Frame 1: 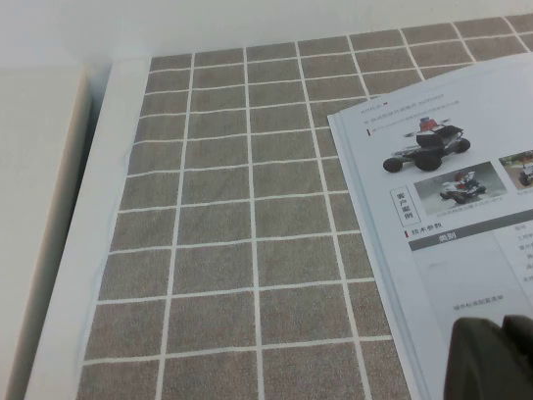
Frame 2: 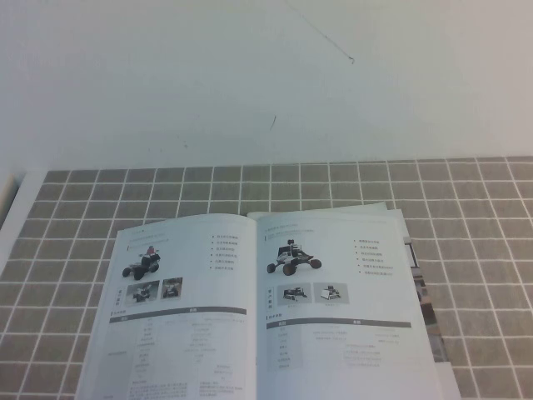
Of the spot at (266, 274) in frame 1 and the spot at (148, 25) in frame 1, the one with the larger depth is the spot at (148, 25) in frame 1.
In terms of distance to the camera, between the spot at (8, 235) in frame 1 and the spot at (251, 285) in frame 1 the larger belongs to the spot at (8, 235) in frame 1.
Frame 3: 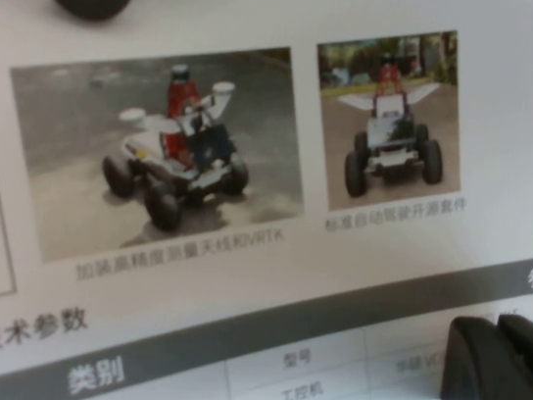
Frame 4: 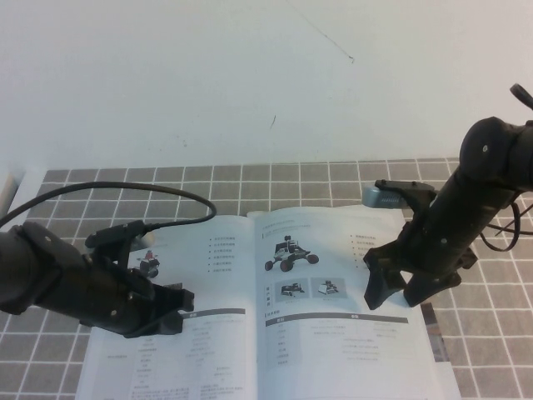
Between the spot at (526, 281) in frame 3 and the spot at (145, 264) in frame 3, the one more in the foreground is the spot at (145, 264) in frame 3.
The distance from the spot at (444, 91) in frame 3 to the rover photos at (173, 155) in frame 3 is 51 mm.
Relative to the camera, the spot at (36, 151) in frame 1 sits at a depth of 485 mm.
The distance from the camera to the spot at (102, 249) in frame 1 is 384 mm.
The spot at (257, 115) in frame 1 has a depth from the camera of 493 mm.
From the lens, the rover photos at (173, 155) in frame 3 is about 95 mm away.
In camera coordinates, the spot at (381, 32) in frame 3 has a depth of 103 mm.
